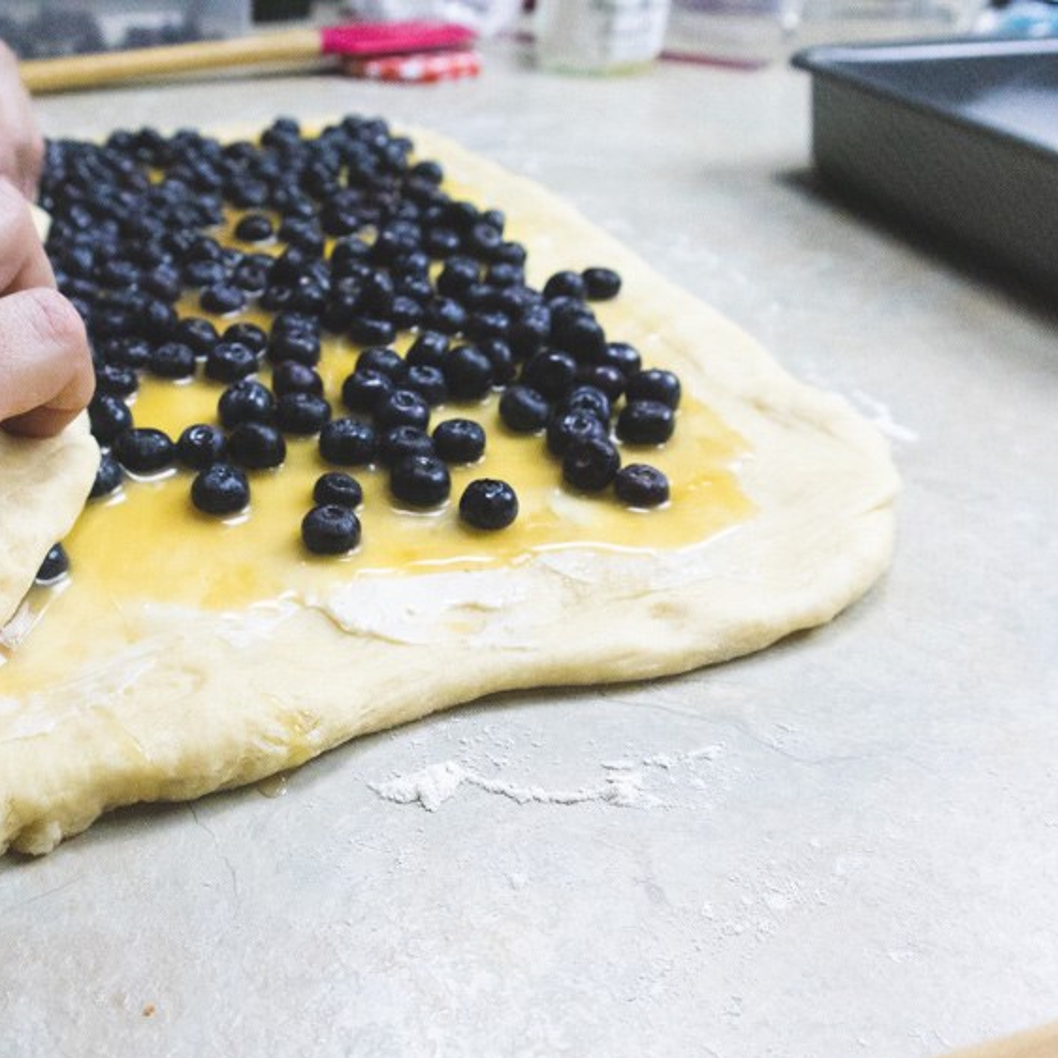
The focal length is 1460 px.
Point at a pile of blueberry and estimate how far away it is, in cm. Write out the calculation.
Location: (352, 287)
Opposite edges: (42, 202), (669, 433)
Size in the image = sqrt((669 - 42)^2 + (433 - 202)^2) = 668 px
Actual size: about 18.0 cm
Depth = focal length * actual size / size in the image = 1460 * 18.0 / 668 = 39.3 cm
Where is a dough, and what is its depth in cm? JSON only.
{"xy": [296, 650], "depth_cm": 30.0}
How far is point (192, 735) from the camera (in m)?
0.282
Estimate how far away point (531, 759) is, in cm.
29.7
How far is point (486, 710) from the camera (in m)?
0.306
